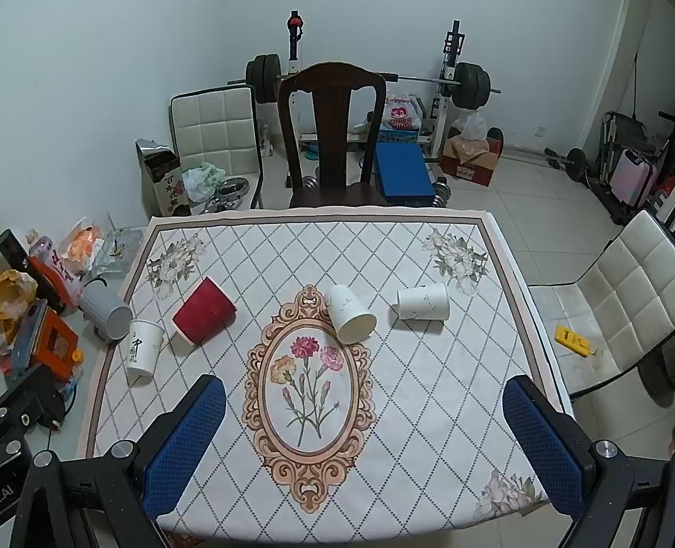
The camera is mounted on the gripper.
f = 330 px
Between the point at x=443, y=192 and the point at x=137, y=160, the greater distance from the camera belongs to the point at x=443, y=192.
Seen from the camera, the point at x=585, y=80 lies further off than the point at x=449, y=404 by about 1.354 meters.
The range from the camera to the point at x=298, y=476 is 0.428 meters.
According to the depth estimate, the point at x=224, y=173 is 1.402 meters from the camera.
